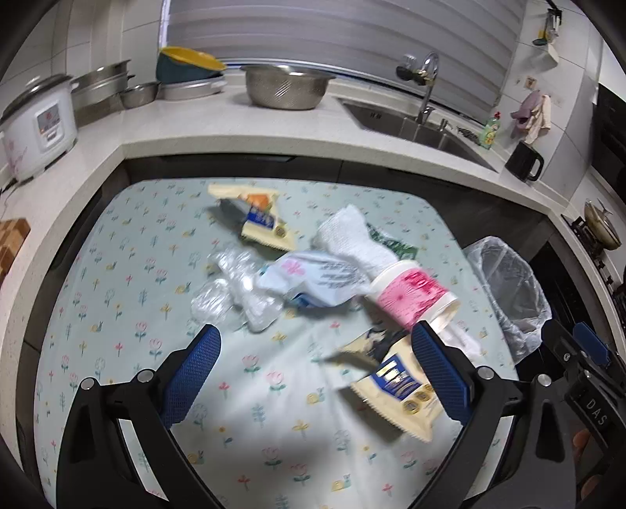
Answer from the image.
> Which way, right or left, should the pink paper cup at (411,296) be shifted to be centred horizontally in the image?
Left.
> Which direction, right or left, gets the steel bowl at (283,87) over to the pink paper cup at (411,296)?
Right.
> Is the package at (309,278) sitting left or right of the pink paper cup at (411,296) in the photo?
Left.
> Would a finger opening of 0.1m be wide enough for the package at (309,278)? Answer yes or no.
Yes.
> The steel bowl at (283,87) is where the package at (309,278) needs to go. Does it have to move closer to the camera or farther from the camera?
Farther.
